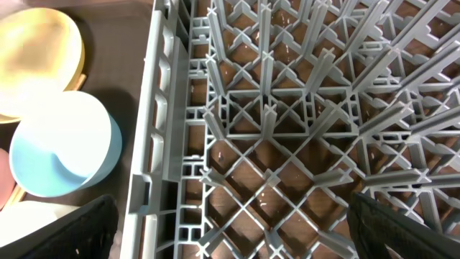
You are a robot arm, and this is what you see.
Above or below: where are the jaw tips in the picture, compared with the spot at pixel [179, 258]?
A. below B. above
B
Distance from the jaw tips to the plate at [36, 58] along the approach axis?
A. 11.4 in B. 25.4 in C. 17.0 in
A
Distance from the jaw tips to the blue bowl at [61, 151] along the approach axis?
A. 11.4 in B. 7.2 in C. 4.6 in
B
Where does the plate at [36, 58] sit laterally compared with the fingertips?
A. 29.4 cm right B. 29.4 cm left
B
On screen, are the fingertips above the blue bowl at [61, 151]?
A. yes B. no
B
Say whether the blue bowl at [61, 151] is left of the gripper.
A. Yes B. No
A
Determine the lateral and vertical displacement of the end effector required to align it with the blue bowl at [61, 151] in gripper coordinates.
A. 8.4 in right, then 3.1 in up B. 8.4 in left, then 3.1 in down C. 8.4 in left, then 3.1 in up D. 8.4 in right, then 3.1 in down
B
